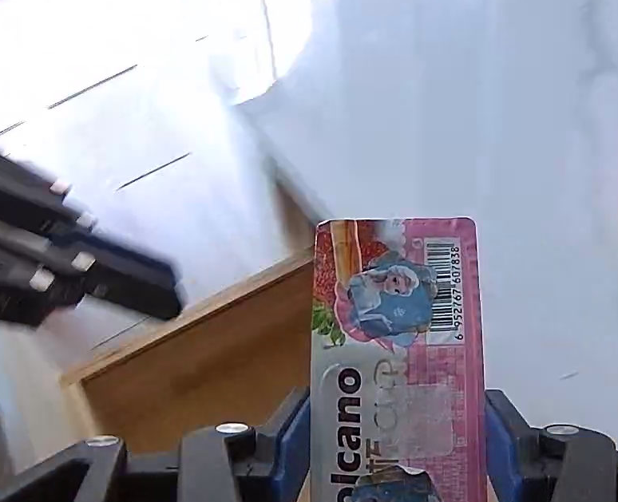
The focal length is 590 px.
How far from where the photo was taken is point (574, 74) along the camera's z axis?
1.052 feet

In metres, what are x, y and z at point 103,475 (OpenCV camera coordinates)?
(-0.031, 0.032, 0.079)

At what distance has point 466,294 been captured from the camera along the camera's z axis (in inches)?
4.73

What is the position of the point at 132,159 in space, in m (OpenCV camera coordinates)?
(-0.305, -0.156, 0.988)

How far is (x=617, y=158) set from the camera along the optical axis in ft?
0.884

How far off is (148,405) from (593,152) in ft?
1.038

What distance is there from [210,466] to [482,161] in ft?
0.755

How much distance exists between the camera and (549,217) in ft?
0.821

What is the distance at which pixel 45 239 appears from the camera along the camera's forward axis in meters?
0.214

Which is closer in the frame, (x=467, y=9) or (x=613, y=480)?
(x=613, y=480)

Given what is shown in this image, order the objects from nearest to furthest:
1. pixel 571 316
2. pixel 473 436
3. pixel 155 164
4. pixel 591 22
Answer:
pixel 473 436 → pixel 571 316 → pixel 591 22 → pixel 155 164

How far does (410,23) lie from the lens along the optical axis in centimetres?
37.4

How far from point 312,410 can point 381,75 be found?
0.261 metres

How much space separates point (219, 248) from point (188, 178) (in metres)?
0.170

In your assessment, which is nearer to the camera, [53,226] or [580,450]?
[580,450]

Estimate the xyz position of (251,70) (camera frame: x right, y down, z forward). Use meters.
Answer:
(-0.037, -0.110, 0.355)

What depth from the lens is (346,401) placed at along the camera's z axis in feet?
0.383

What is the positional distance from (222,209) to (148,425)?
514 mm

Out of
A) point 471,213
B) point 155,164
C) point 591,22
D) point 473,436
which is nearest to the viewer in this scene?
point 473,436

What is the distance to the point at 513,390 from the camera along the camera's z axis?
20.0 centimetres

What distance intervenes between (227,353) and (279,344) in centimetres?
3.6

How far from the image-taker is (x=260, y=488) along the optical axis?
0.092 m
